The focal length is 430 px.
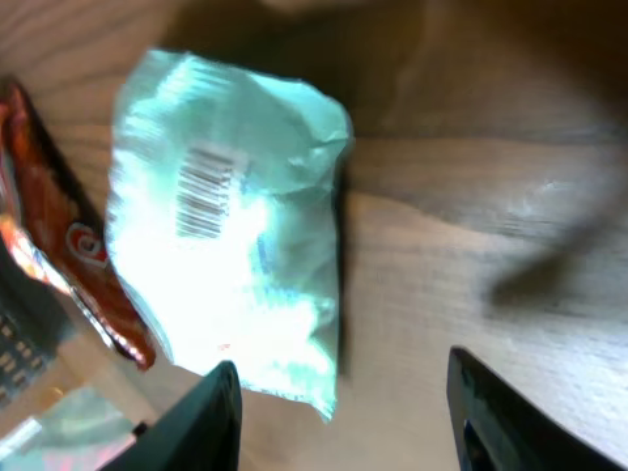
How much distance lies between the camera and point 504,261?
0.289ft

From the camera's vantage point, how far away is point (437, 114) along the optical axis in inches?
3.15

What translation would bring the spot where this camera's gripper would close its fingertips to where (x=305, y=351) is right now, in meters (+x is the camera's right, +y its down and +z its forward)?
(-0.006, -0.002, 0.025)

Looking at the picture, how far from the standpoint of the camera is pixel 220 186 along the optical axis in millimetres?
87

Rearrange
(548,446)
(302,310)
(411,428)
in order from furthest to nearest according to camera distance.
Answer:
(411,428) > (302,310) > (548,446)

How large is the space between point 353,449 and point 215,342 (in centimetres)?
11.0

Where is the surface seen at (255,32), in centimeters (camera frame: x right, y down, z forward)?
(-1.3, -4.7, 9.8)

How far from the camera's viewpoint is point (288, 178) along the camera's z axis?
8.9 centimetres

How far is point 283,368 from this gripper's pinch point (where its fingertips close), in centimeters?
3.3

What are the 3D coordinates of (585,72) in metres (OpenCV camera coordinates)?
(0.041, -0.024, 0.061)

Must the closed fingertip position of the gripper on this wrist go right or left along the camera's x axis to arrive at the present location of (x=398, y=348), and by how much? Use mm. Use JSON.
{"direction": "right", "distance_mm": 22}

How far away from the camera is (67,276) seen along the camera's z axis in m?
0.235

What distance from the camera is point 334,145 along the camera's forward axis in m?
0.093

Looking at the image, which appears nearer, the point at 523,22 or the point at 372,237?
the point at 523,22

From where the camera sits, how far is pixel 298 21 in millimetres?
89

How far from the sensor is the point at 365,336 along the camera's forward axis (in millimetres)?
137

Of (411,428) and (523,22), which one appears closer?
(523,22)

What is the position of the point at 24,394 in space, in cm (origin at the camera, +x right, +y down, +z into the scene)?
(-34.2, 18.8, 51.3)

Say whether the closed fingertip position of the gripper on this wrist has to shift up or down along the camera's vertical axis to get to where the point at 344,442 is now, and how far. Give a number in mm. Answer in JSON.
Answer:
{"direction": "down", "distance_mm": 62}

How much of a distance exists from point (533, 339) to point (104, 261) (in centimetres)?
23.4

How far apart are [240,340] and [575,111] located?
94mm

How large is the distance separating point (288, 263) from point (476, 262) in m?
0.042

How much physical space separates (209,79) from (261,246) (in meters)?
0.037

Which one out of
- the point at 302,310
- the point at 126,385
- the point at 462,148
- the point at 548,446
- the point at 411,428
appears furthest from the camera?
the point at 126,385

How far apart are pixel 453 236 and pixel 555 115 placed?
0.111ft

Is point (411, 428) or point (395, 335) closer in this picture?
point (395, 335)

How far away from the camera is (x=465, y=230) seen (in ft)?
0.297
